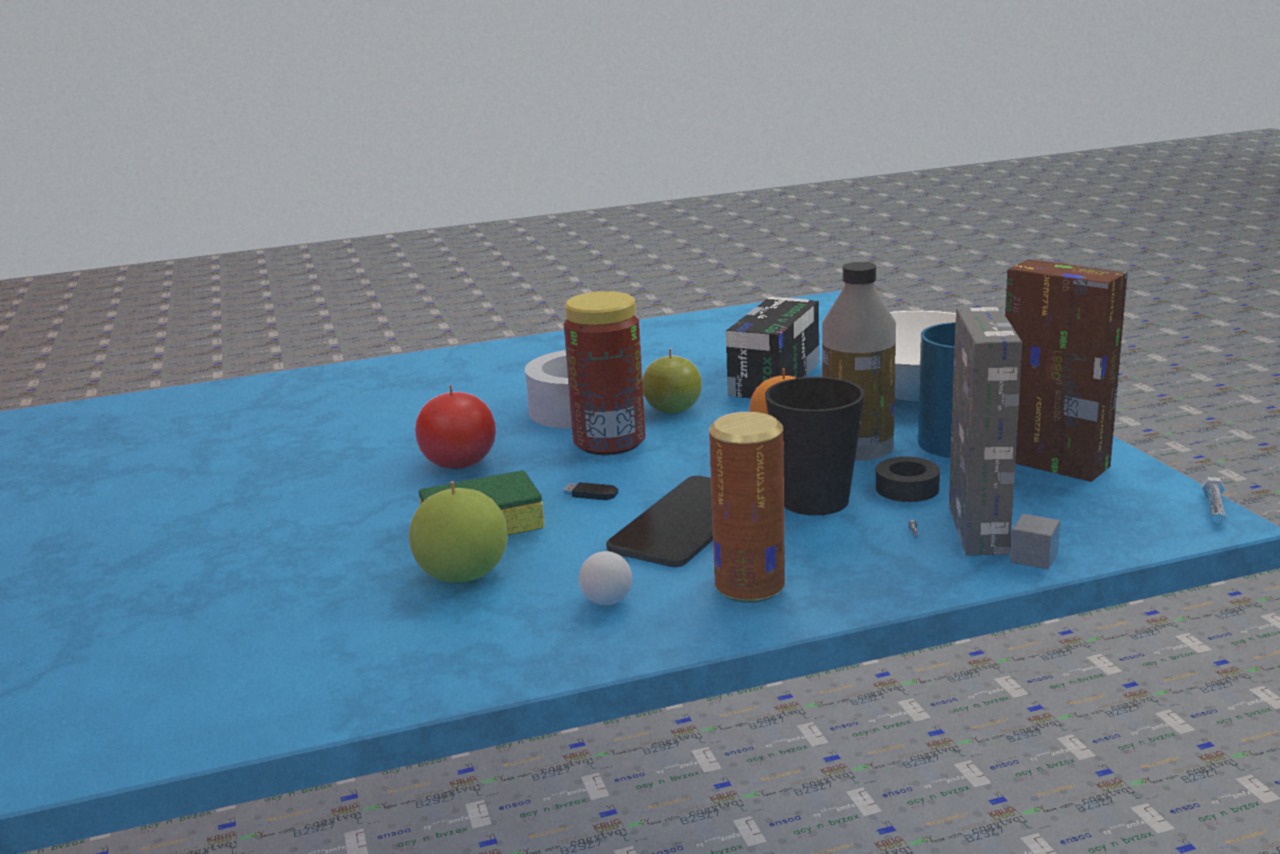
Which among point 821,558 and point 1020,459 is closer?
point 821,558

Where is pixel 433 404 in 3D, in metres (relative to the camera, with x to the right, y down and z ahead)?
(-0.191, -0.021, 1.195)

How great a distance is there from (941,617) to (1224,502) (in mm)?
307

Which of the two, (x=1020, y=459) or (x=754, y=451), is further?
(x=1020, y=459)

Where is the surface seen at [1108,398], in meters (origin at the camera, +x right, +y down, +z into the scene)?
(0.400, -0.024, 1.102)

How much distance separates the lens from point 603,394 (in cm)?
120.0

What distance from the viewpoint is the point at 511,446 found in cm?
126.3

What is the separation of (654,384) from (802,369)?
0.187m

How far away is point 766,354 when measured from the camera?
1.323 metres

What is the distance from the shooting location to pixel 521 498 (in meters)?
1.074

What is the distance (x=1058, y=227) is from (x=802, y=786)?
11.554 ft

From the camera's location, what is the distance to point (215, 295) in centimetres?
460.5

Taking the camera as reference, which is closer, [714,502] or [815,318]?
[714,502]

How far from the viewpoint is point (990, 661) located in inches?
84.20

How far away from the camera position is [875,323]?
1143mm

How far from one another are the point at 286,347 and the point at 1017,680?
2629 mm

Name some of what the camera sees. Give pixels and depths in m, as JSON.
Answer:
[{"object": "box", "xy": [772, 344], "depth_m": 1.316}, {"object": "bottle", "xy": [864, 355], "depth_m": 1.148}]

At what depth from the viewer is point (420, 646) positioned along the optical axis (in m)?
0.921
